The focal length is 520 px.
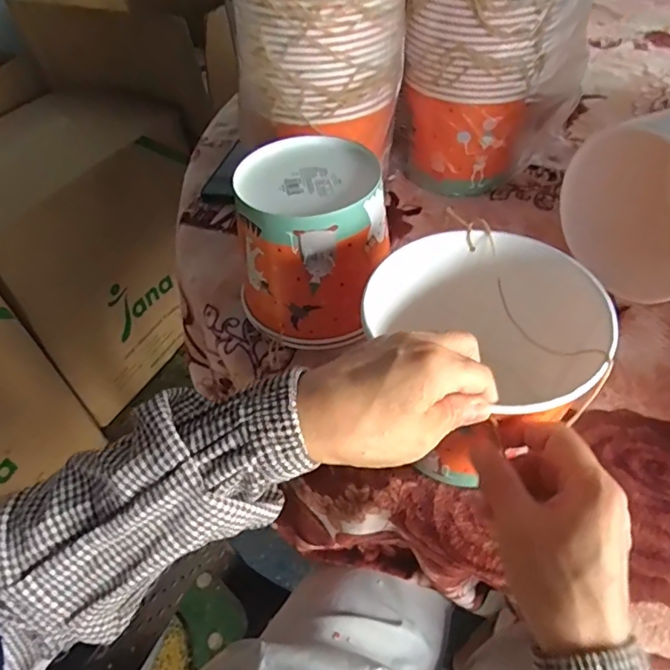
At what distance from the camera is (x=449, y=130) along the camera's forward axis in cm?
60.2

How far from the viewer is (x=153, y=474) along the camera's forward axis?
0.839 feet

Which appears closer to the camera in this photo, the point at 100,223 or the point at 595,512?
the point at 595,512

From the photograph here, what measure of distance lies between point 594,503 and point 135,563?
23.4 cm

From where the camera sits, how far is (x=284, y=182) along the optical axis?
46.4 centimetres

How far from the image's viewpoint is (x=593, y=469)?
26.8 centimetres

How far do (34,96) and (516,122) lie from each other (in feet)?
4.02

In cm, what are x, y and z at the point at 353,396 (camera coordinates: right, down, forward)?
(0.9, 3.0, 25.2)

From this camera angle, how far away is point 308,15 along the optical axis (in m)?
0.47

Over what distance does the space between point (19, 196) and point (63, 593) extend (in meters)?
1.20

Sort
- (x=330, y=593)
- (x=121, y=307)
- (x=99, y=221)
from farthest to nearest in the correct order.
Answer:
(x=121, y=307)
(x=99, y=221)
(x=330, y=593)

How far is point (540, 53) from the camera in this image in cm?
53.1

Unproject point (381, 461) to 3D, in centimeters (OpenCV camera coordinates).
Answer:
(2.3, 6.2, 25.8)

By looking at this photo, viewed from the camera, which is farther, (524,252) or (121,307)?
(121,307)

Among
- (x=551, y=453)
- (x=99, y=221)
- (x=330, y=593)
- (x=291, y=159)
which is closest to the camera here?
(x=551, y=453)

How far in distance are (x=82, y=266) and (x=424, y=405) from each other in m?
1.12

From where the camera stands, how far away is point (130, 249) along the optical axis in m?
1.26

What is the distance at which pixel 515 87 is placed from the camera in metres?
0.55

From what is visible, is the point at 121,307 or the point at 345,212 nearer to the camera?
the point at 345,212

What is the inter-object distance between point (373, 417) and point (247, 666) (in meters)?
0.36

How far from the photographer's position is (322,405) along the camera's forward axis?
0.25 meters

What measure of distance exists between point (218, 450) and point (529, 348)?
0.836ft

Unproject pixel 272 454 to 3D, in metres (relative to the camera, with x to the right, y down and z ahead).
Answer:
(-0.030, 0.056, 0.246)
